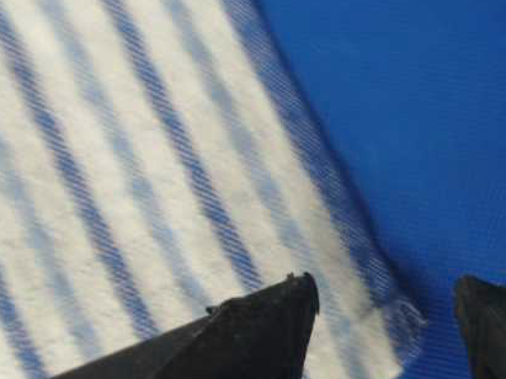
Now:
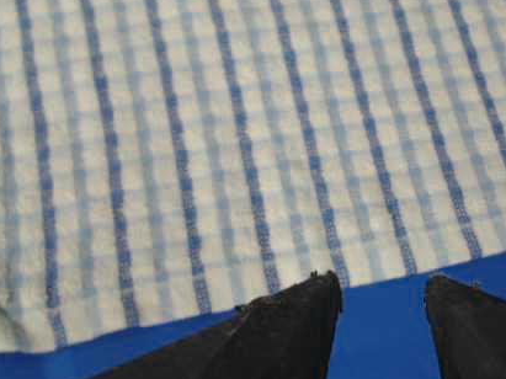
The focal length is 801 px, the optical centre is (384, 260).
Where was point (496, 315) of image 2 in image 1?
on the gripper
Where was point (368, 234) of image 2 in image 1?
[89, 335]
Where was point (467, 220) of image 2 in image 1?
[246, 267]
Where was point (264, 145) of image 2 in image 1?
out of view
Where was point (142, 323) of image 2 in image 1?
out of view
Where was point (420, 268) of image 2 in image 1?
hidden
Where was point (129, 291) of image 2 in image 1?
out of view
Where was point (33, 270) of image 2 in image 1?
out of view
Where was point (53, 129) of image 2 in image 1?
out of view
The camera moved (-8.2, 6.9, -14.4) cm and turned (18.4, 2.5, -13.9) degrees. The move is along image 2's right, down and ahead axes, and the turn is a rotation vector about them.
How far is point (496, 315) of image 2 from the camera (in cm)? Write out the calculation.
Match in image 1: it moves with the camera, so can't triangulate
Depth by eye ≈ 12.2 cm
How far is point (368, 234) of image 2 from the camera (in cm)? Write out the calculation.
Match in image 1: (89, 335)
Lens distortion: small
Without the rotation = (89, 335) rotated by (-18.4, -2.5, 13.9) degrees = (-17, 525)
Shift in x = -17 - 368 = -385 px
Pixels from centre = -17 - 384 = -401 px
Depth = (focal length × move right - pixels from centre × move ahead) / shift = (801 × (-8.2) - (-401) × (-14.4)) / (-385) = (-6568.2 - 5774.4) / (-385) = -12342.6 / (-385) = 32.1 cm
